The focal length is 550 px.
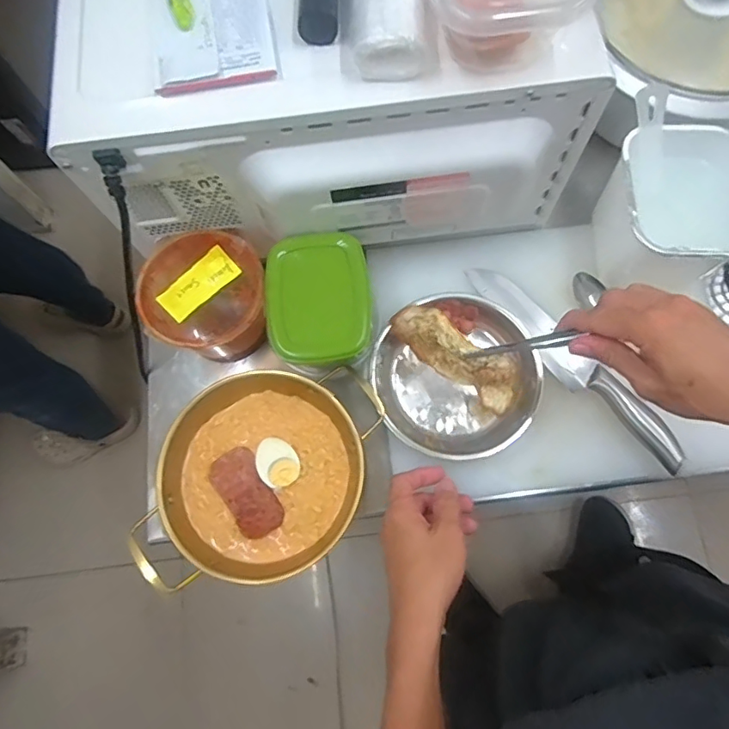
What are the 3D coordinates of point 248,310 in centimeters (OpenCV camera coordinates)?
(-10.4, -4.9, 49.3)

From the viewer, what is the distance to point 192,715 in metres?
1.17

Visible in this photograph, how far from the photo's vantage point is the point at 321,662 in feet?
3.82

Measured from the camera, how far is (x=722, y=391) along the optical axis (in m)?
0.34

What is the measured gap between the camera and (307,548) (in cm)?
50.8

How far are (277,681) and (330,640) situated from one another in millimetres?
134

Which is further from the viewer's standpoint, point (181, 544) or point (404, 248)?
point (404, 248)

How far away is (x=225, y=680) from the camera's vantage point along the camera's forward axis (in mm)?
1178

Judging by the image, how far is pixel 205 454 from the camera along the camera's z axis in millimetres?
538

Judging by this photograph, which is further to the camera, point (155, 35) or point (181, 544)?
point (181, 544)

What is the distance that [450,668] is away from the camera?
1.924 ft

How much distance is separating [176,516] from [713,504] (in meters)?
1.17

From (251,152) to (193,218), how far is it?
0.363 ft

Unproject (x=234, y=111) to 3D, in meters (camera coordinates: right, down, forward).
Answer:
(-0.094, -0.183, 0.391)

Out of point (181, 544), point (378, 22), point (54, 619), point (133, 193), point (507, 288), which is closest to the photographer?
point (378, 22)

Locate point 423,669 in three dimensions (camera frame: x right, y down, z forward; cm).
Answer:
(4.1, 20.9, 38.1)

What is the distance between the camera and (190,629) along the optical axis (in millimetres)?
1208

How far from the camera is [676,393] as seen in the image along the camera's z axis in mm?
353

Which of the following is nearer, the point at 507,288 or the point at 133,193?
the point at 133,193

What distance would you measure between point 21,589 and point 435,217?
1225 millimetres

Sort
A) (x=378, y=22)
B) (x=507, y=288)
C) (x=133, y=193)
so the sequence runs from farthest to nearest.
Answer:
1. (x=507, y=288)
2. (x=133, y=193)
3. (x=378, y=22)

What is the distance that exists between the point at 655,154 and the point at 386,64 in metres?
0.29

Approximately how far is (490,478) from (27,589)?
1.14 meters
